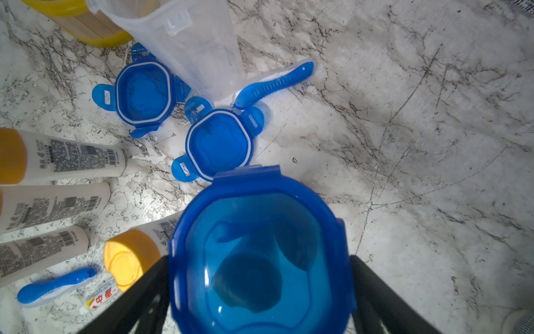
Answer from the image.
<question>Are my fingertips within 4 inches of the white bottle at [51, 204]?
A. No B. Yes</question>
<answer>A</answer>
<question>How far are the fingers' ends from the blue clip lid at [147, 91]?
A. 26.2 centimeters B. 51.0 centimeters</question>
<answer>A</answer>
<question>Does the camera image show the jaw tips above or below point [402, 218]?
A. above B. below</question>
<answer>B</answer>
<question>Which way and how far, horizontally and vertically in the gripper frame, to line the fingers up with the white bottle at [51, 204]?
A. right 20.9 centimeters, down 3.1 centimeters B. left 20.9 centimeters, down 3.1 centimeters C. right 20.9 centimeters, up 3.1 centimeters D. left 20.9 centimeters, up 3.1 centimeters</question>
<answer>B</answer>
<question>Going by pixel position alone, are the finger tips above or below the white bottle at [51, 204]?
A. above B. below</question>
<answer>B</answer>
